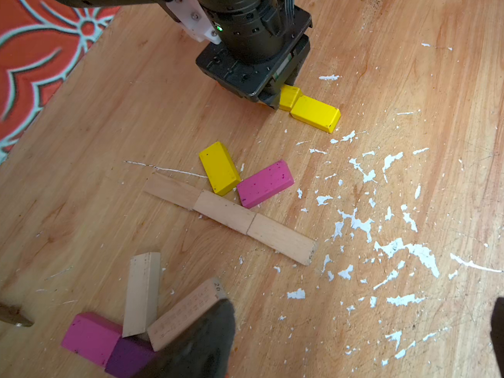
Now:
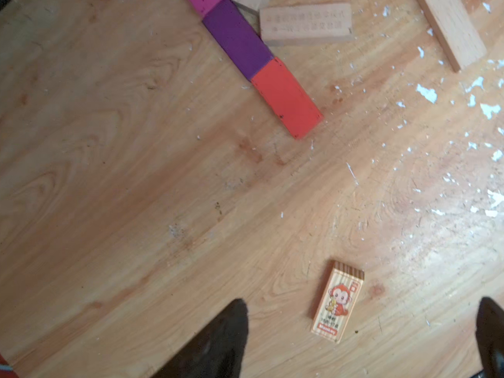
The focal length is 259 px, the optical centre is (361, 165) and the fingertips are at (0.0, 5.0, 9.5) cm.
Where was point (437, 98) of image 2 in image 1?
[305, 292]
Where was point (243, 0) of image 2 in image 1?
[132, 332]
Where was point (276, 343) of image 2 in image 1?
out of view
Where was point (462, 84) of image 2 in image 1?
[317, 268]
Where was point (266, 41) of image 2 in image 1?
[158, 349]
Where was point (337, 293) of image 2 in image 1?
out of view
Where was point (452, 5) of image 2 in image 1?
[276, 230]
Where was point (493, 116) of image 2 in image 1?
[352, 274]
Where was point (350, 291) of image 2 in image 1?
out of view
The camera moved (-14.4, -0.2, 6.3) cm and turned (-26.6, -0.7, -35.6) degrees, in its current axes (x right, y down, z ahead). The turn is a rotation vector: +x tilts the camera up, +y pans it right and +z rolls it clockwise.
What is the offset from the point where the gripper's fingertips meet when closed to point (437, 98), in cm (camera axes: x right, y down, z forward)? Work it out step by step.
Match in image 1: (305, 292)
Lens distortion: small
Without the rotation = (305, 292) rotated by (26.6, 0.7, 35.6) degrees = (288, 120)
Shift in x = 288 - 437 = -149 px
Pixels from centre = 288 - 361 = -73 px
Depth = (focal length × move right - pixels from centre × move ahead) / shift = (259 × (-14.4) - (-73) × 6.3) / (-149) = (-3729.6 - (-459.9)) / (-149) = -3269.7 / (-149) = 21.9 cm
Right of the camera ≈ 6.4 cm
Down from the camera ≈ -5.3 cm
From the fingertips = (right, down, depth) - fingertips = (6.4, -5.3, 21.9) - (0.0, 5.0, 9.5) = (6.4, -10.3, 12.4) cm
Would the fingertips close on that exact spot? no
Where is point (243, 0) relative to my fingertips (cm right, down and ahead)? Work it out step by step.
Match in image 1: (132, 332)
Lens distortion: small
Without the rotation = (132, 332) rotated by (26.6, 0.7, 35.6) degrees = (133, 54)
Shift in x = 133 - 243 = -110 px
Pixels from centre = 133 - 361 = -228 px
Depth = (focal length × move right - pixels from centre × move ahead) / shift = (259 × (-14.4) - (-228) × 6.3) / (-110) = (-3729.6 - (-1436.4)) / (-110) = -2293.2 / (-110) = 20.8 cm
Right of the camera ≈ -9.6 cm
Down from the camera ≈ -12.4 cm
From the fingertips = (right, down, depth) - fingertips = (-9.6, -12.4, 20.8) - (0.0, 5.0, 9.5) = (-9.6, -17.4, 11.3) cm
Would the fingertips close on that exact spot? no
